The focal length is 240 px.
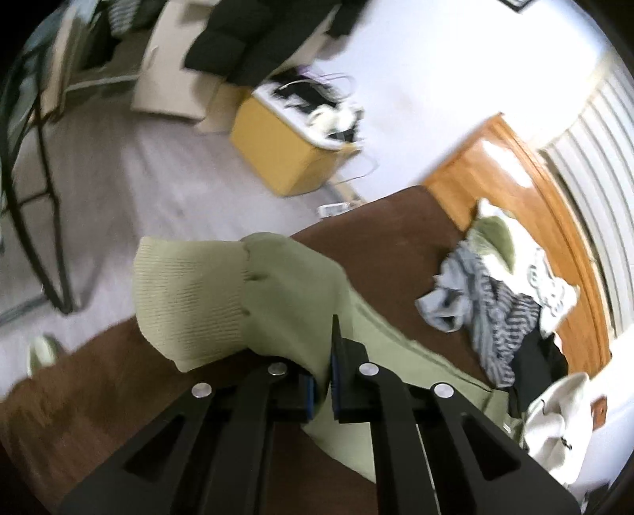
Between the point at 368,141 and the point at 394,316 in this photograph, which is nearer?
the point at 394,316

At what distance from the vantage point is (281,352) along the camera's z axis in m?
0.082

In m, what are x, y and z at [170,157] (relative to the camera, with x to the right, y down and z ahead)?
(-0.595, -0.420, 0.784)

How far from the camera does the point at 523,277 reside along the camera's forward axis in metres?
0.638

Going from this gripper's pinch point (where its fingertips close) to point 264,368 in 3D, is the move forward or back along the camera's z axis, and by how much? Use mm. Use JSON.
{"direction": "back", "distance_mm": 52}

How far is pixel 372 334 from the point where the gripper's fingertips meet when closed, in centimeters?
13.6

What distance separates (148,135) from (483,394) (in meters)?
1.394

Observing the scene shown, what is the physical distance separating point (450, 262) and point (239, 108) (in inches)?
41.84

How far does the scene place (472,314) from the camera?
15.80 inches

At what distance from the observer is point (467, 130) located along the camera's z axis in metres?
0.766

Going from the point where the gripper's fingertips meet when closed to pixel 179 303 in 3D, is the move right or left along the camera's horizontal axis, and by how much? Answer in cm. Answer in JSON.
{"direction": "left", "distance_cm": 5.1}

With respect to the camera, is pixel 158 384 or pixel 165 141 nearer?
pixel 158 384

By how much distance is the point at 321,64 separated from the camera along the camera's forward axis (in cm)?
99.4

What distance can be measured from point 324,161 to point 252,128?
1.181 ft

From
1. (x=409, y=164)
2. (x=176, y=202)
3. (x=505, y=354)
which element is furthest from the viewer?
(x=409, y=164)

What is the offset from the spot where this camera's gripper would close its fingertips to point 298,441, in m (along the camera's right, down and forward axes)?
(-0.015, 0.101, 0.018)

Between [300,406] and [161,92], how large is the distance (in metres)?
1.219

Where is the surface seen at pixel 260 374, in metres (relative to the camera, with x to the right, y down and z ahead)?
(-0.020, 0.038, 0.075)

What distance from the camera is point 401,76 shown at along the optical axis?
2.692 ft

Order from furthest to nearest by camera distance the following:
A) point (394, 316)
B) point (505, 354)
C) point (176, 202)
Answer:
point (176, 202)
point (505, 354)
point (394, 316)

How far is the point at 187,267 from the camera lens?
8.4 centimetres

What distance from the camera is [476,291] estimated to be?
0.400 meters

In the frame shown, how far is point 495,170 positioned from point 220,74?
109.7cm

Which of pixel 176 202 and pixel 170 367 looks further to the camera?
pixel 176 202

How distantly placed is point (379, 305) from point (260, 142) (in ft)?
2.958

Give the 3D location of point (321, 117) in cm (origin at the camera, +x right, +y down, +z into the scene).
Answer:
(1.0, -53.2, 78.1)

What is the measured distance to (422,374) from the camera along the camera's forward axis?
0.838 feet
